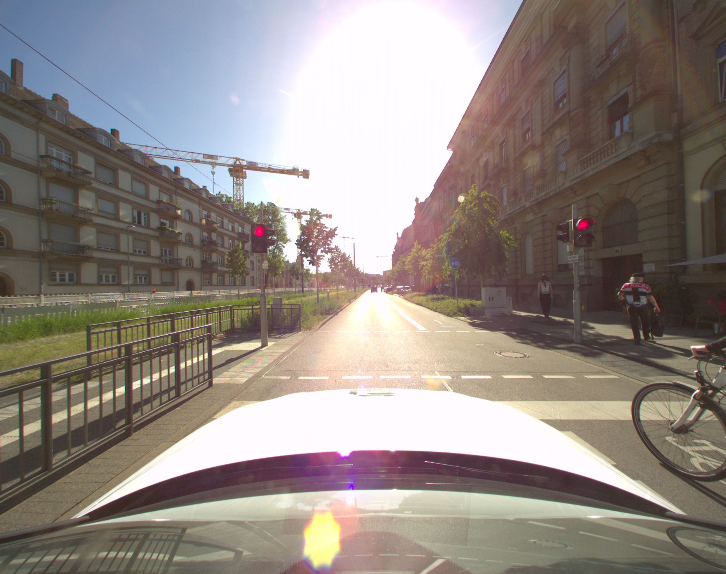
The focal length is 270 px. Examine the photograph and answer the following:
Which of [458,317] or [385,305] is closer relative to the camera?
[458,317]

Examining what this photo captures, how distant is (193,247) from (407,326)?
126ft

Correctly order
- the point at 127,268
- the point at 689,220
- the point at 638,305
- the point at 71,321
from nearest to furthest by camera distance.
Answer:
the point at 638,305 < the point at 689,220 < the point at 71,321 < the point at 127,268

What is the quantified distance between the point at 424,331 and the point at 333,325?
367 cm

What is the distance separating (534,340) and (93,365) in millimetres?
10209

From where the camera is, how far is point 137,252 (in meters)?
29.3

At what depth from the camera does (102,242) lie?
25430 millimetres

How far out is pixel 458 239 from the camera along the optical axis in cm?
1636

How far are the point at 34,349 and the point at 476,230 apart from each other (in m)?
18.3

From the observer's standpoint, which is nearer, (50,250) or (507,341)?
(507,341)

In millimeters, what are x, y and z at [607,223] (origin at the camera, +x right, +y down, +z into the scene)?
(11171, -2845, 12651)

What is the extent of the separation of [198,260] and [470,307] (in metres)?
38.9

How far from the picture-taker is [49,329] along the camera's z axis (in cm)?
1033

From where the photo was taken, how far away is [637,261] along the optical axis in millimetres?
11317

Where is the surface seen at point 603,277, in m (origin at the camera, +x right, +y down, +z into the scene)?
(11.18, -0.36, 12.90)

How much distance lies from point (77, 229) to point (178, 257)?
11913 mm

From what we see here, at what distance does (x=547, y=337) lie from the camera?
7945 millimetres

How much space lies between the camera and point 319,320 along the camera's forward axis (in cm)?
1162

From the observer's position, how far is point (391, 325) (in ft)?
36.2

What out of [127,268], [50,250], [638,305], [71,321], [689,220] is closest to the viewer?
[638,305]

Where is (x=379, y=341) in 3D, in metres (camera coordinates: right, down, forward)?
(0.30, 1.54, 7.56)

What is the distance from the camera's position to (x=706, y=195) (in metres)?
8.51

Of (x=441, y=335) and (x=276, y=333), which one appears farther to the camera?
(x=276, y=333)
